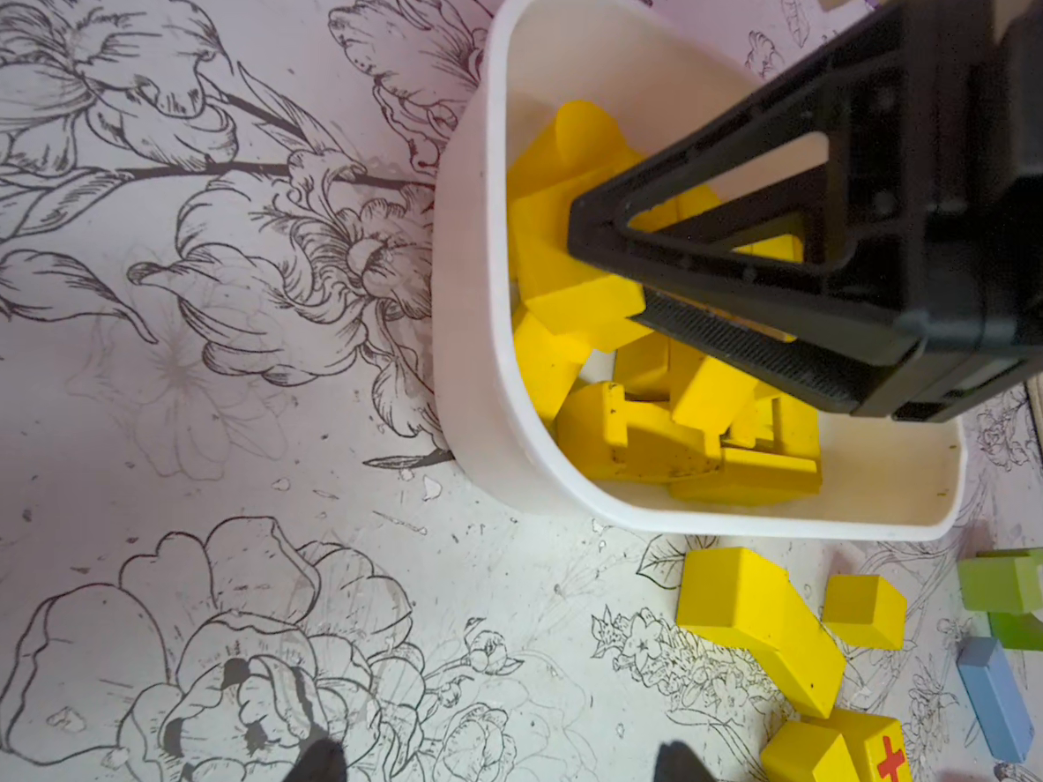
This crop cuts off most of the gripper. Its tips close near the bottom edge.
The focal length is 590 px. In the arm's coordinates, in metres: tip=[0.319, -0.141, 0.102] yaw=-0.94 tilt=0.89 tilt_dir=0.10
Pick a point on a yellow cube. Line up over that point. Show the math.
Yellow cube: at (865, 609)
Going straight down, the gripper lands at: (335, 704)
Gap right in the picture ≈ 0.245 m
Gap up in the picture ≈ 0.023 m
Picture right, in the arm's axes = (cos(yaw), sin(yaw)) = (cos(-0.94), sin(-0.94)) = (0.590, -0.808)
Picture up, in the arm's axes = (-sin(yaw), cos(yaw)) = (0.808, 0.590)
Move = gap right × picture right + gap up × picture up = 0.245 × (0.590, -0.808) + 0.023 × (0.808, 0.590) = (0.163, -0.184) m
Goal = tip + move = (0.319, -0.141) + (0.163, -0.184) = (0.482, -0.325) m
Length of the move = √(0.163² + (-0.184)²) = 0.246 m
Lined up before moving (within 0.02 m)? 0.246 ≥ 0.02, so no
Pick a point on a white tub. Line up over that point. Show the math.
White tub: at (577, 43)
Going straight down, the gripper lands at: (335, 704)
Gap right in the picture ≈ 0.051 m
Gap up in the picture ≈ 0.195 m
Picture right, in the arm's axes = (cos(yaw), sin(yaw)) = (cos(-0.94), sin(-0.94)) = (0.590, -0.808)
Picture up, in the arm's axes = (-sin(yaw), cos(yaw)) = (0.808, 0.590)
Move = gap right × picture right + gap up × picture up = 0.051 × (0.590, -0.808) + 0.195 × (0.808, 0.590) = (0.188, 0.074) m
Goal = tip + move = (0.319, -0.141) + (0.188, 0.074) = (0.507, -0.067) m
Length of the move = √(0.188² + 0.074²) = 0.202 m
Lined up before moving (within 0.02 m)? 0.202 ≥ 0.02, so no
